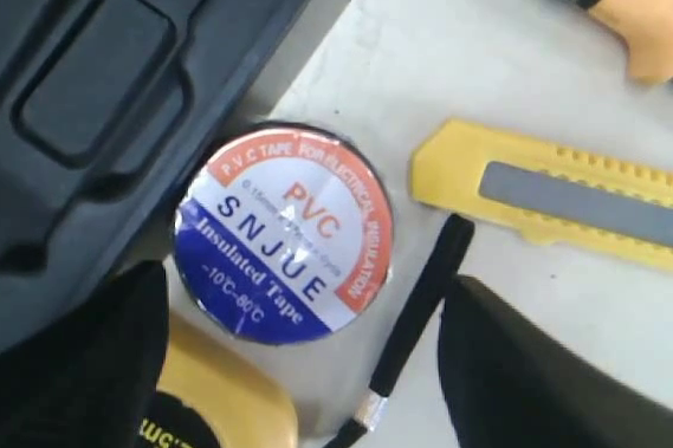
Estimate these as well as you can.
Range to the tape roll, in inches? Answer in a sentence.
The camera sees the tape roll at a depth of 5.2 in.
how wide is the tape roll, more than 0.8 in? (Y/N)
Y
